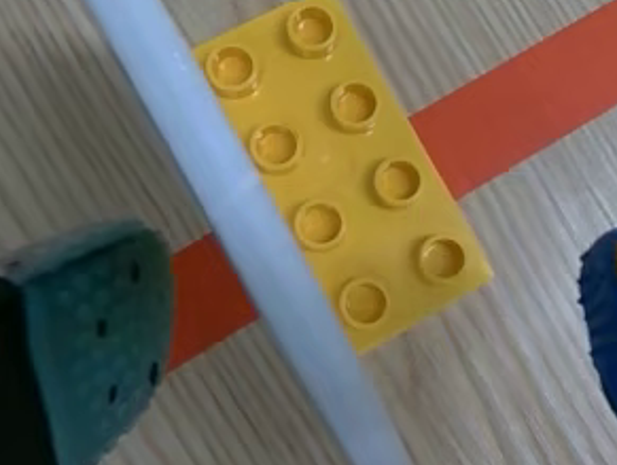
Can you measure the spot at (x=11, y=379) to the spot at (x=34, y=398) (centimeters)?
0.6 centimeters
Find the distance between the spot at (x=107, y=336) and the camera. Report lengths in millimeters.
123 millimeters
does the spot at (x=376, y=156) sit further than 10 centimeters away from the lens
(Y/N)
Y
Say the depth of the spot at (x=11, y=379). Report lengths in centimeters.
10.4 centimeters
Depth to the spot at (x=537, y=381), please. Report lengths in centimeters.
17.4 centimeters
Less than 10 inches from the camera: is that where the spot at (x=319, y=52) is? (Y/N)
Y
